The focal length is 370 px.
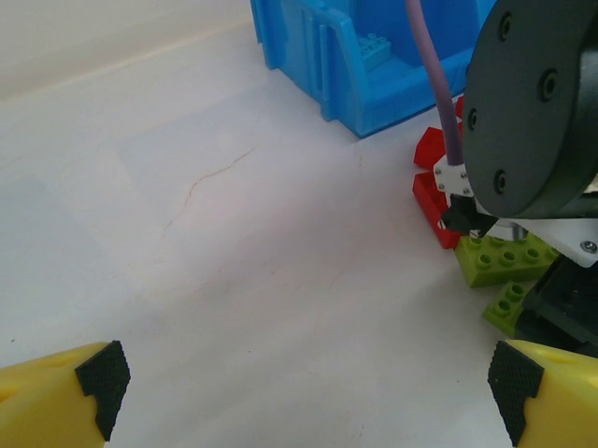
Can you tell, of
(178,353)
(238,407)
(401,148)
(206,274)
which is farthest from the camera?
(401,148)

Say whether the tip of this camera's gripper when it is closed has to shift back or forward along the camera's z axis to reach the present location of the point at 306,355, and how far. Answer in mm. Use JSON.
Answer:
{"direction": "forward", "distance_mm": 143}

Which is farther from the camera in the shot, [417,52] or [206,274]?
[417,52]

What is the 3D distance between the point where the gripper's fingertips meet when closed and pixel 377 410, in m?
0.147

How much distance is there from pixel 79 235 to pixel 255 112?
217 mm

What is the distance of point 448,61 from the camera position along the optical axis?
0.340 metres

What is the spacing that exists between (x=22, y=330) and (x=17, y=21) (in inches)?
16.18

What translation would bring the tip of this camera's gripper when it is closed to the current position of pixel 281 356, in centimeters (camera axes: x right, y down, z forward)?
(-1.3, 5.1, 14.4)

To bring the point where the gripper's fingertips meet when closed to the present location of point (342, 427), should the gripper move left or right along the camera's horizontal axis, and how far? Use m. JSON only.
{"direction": "right", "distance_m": 0.023}

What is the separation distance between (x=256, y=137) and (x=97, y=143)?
18.0 centimetres

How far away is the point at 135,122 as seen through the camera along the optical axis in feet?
1.382

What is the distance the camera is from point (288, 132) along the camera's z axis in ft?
1.256

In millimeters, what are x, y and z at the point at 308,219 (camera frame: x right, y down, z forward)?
(8, -3, 307)

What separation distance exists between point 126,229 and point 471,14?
369 mm

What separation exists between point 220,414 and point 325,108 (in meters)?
0.287

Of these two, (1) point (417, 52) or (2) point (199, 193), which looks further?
(1) point (417, 52)

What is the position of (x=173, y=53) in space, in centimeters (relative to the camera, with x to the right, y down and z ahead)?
(-18.1, -24.4, 52.3)

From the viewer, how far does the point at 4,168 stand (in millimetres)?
393

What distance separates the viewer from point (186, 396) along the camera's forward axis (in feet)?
0.747

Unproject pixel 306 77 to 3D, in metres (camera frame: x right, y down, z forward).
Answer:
(0.007, -0.159, 0.396)

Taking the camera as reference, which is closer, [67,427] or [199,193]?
[67,427]

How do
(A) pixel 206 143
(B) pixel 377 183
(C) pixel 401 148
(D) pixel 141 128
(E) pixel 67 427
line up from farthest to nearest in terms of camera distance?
(D) pixel 141 128 > (A) pixel 206 143 > (C) pixel 401 148 > (B) pixel 377 183 > (E) pixel 67 427

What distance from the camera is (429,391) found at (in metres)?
0.216

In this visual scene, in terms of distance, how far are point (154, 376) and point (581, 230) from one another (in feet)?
0.805

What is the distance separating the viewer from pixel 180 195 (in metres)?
0.339

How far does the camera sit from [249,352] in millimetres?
241

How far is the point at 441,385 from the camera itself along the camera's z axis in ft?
0.714
